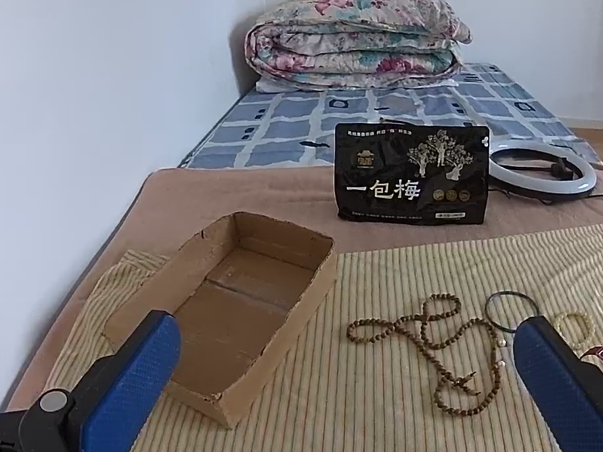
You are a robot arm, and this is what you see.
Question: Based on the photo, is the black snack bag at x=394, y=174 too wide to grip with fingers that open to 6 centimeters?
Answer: Yes.

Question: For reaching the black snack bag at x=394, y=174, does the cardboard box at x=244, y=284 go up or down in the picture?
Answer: Up.

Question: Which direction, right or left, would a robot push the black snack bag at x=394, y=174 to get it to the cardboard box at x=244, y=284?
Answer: Left.

